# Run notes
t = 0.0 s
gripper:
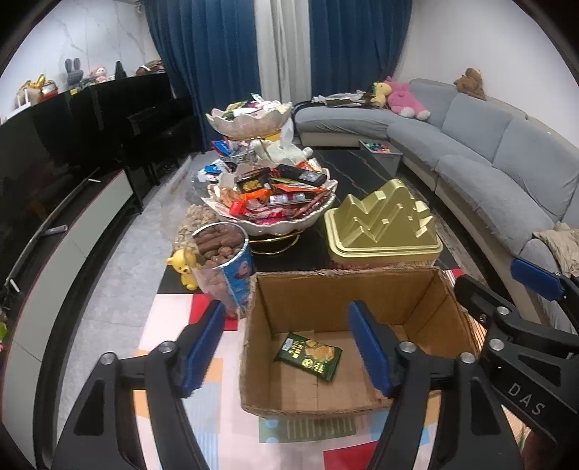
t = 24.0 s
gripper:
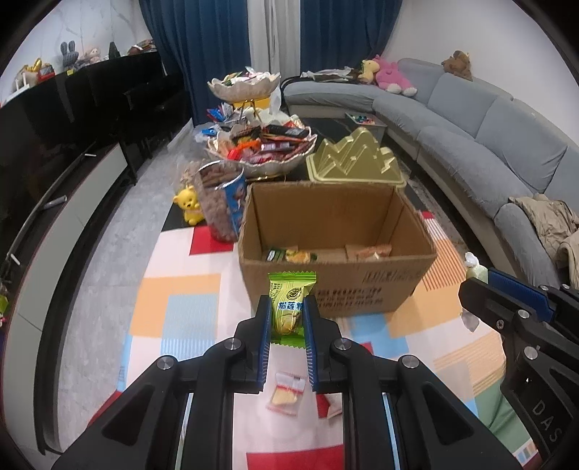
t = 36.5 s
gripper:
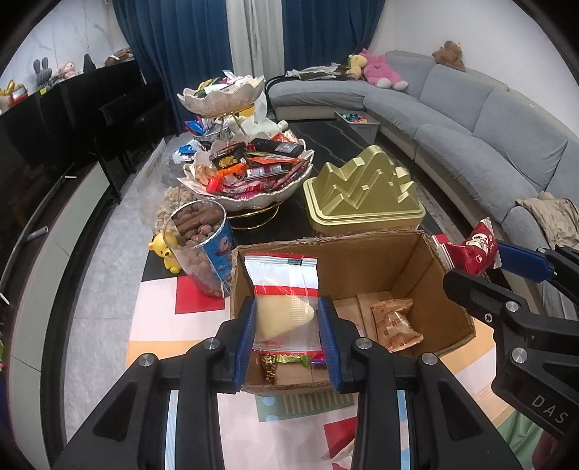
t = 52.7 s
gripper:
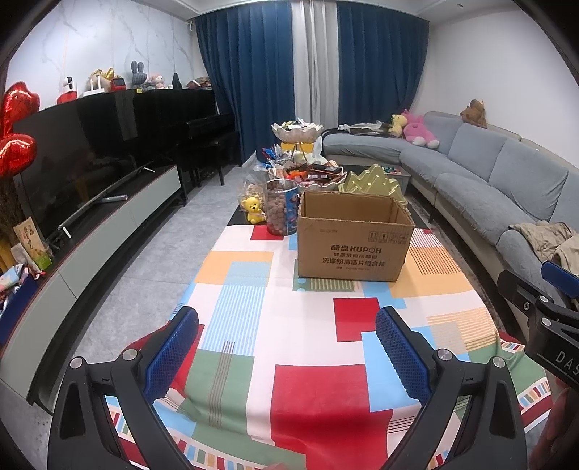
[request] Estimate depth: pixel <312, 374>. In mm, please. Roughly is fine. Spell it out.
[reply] three hundred thirteen millimetres
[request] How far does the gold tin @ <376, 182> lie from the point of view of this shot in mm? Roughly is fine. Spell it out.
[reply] five hundred seventy-two millimetres
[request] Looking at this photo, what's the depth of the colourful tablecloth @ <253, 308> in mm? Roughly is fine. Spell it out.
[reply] four hundred thirty millimetres
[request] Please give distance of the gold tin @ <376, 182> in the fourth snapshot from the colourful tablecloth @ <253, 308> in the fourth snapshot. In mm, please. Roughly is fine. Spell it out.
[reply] four hundred sixty-three millimetres
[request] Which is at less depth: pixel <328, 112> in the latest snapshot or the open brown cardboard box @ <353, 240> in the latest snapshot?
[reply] the open brown cardboard box @ <353, 240> in the latest snapshot
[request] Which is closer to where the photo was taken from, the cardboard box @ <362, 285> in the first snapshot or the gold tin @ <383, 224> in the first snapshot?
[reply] the cardboard box
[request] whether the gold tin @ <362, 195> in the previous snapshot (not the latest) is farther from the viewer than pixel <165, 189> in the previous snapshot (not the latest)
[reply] no
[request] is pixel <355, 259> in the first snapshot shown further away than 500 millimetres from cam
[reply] no
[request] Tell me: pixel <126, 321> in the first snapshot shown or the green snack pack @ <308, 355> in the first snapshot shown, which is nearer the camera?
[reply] the green snack pack @ <308, 355> in the first snapshot shown
